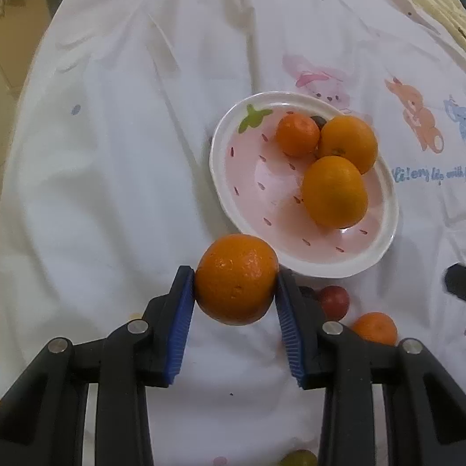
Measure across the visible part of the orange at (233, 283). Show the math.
Real size ≈ 4.0 cm
Edge pixels: (226, 323), (244, 234)
Apparent size = √((244 - 226)² + (323 - 234)²) = 91 px
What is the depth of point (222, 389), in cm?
16.5
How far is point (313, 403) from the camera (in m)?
0.17
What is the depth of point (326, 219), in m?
0.22
